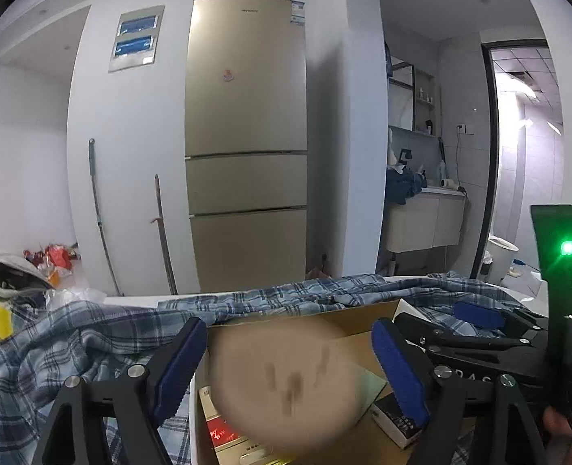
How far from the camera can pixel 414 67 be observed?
5.061 ft

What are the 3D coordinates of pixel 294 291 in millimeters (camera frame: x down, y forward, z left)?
(92, 381, -13)

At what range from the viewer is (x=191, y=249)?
151.0 centimetres

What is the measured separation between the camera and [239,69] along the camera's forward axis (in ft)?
2.88

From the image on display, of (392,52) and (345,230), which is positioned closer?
(345,230)

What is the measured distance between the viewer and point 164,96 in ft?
4.02

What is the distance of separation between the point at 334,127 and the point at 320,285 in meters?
1.16

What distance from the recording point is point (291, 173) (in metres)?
1.07

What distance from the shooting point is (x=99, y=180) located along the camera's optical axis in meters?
1.23

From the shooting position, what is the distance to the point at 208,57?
0.82 meters

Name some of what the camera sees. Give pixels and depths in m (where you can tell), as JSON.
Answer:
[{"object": "tall gold fridge", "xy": [245, 141], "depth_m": 0.977}, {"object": "blurred tan disc", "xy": [286, 381]}]

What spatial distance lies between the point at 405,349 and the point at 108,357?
27.5 cm

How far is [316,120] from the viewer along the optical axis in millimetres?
1495

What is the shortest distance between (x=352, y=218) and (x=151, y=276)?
4.320 ft

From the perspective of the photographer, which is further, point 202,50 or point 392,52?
point 392,52

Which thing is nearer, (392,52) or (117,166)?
(117,166)

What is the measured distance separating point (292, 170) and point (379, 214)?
583 mm

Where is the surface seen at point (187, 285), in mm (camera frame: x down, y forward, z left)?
(343, 1546, 656)
